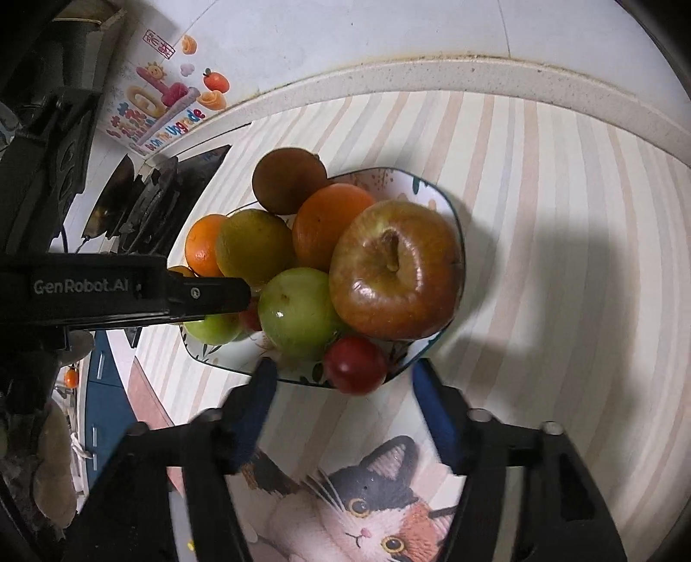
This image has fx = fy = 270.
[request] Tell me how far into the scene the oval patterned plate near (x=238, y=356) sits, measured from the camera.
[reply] 202 millimeters
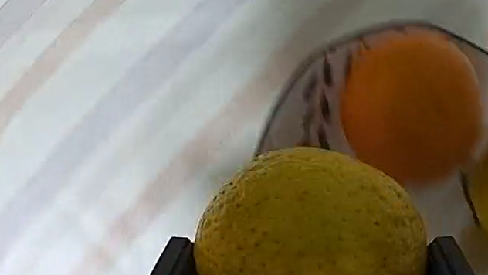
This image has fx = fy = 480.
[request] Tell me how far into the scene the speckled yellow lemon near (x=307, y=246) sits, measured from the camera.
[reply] 94 millimeters
